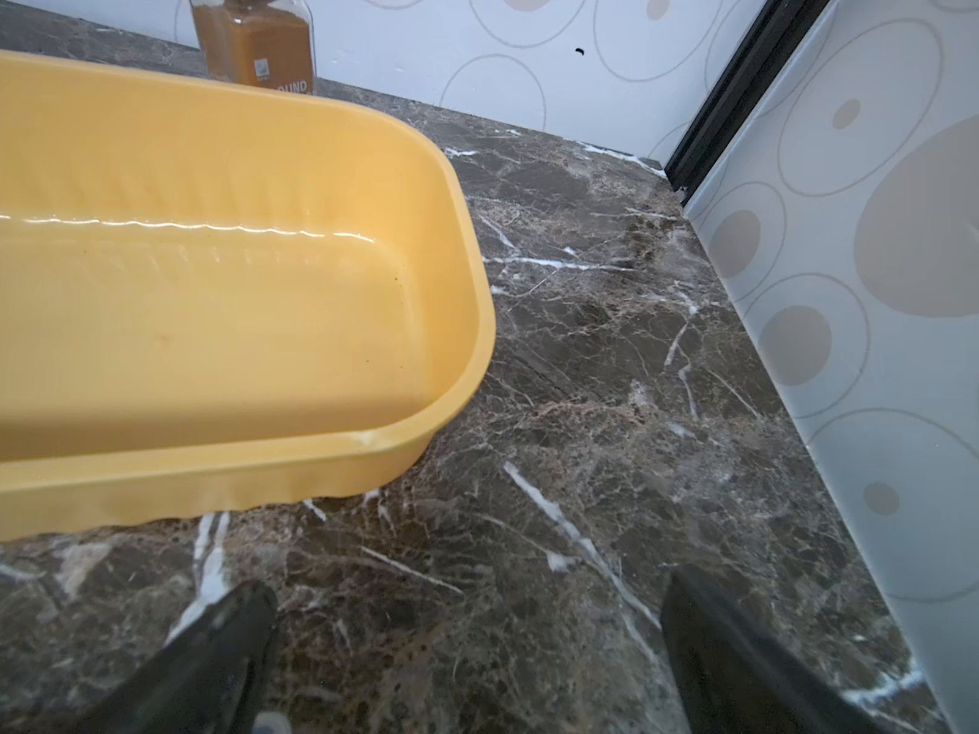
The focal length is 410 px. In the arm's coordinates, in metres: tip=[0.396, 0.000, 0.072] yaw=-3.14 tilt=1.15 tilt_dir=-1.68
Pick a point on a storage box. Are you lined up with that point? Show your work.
Storage box: at (204, 476)
Spot straight below the gripper: (431, 635)
Gap right in the image ≈ -0.065 m
Gap up in the image ≈ 0.020 m
Image right, in the arm's axes = (cos(yaw), sin(yaw)) = (cos(-3.14), sin(-3.14)) = (-1.000, -0.002)
Image up, in the arm's axes = (-sin(yaw), cos(yaw)) = (0.002, -1.000)
Move = gap right · image right + gap up · image up = -0.065 · (-1.000, -0.002) + 0.020 · (0.002, -1.000) = (0.065, -0.020) m
Target = tip + move = (0.396, 0.000) + (0.065, -0.020) = (0.461, -0.020) m
Length of the move = √(0.065² + (-0.020)²) = 0.068 m
Lined up (within 0.02 m)? 0.068 ≥ 0.02, so no
